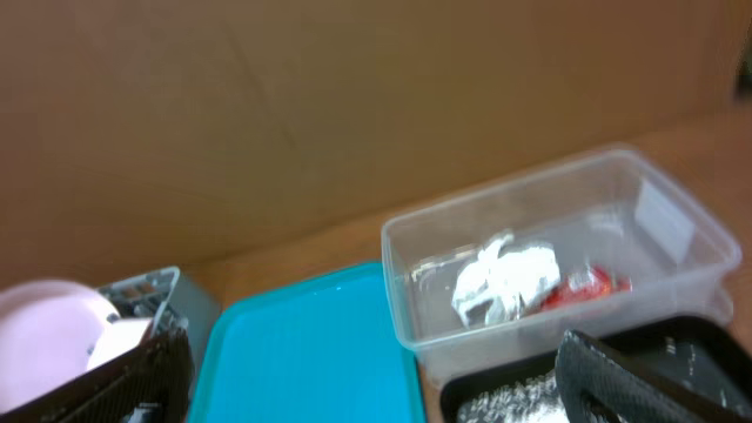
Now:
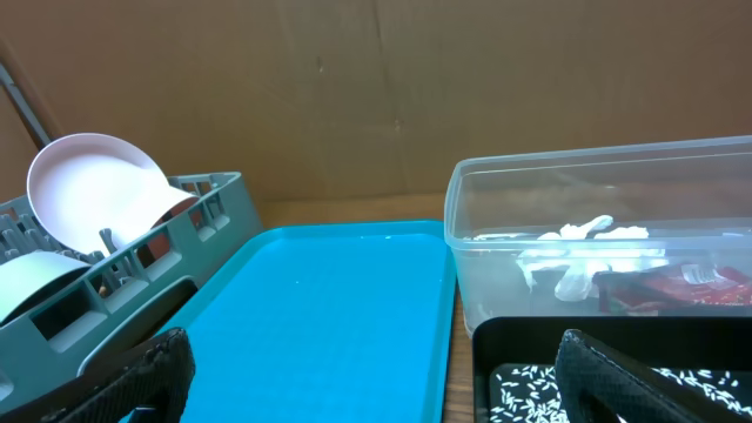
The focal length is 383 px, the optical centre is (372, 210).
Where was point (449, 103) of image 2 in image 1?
[353, 146]
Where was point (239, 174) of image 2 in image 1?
[177, 270]
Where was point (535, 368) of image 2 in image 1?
[486, 400]
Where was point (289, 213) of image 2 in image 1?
[235, 274]
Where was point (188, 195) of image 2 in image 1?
[143, 326]
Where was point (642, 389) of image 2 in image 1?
on the gripper
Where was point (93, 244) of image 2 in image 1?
hidden
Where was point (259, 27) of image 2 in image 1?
[136, 121]
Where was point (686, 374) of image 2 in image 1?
hidden
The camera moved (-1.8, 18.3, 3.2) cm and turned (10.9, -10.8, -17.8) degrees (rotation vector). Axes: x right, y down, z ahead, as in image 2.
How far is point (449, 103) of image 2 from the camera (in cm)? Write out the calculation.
Match in image 1: (353, 146)
Lens distortion: small
With the camera's turn undone = (353, 146) rotated by (-10.9, 10.8, 17.8) degrees = (434, 227)
Disparity in y = 227 - 103 = 124 px
Pixels from centre = 227 - 210 = 17 px
Depth = (focal length * move down - pixels from centre * move ahead) / disparity = (383 * 18.3 - 17 * 3.2) / 124 = (7008.9 - 54.4) / 124 = 6954.5 / 124 = 56.1 cm
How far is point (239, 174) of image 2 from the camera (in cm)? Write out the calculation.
Match in image 1: (177, 270)
Lens distortion: small
With the camera's turn undone = (177, 270) rotated by (-10.9, 10.8, 17.8) degrees = (236, 289)
Disparity in y = 289 - 174 = 115 px
Pixels from centre = 289 - 210 = 79 px
Depth = (focal length * move down - pixels from centre * move ahead) / disparity = (383 * 18.3 - 79 * 3.2) / 115 = (7008.9 - 252.8) / 115 = 6756.1 / 115 = 58.7 cm
